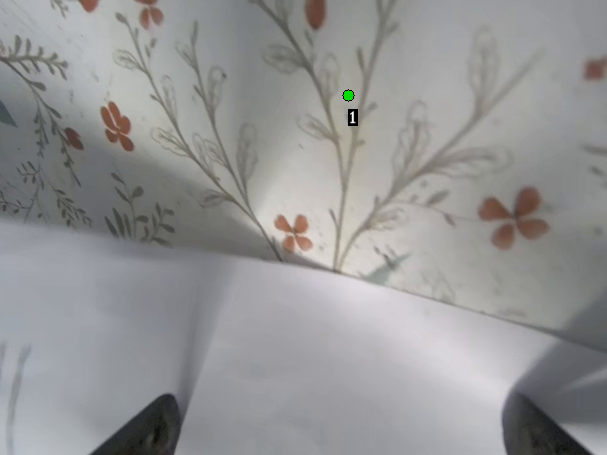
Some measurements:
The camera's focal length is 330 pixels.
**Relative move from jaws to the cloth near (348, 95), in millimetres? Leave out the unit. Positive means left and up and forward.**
(-2, 79, 24)

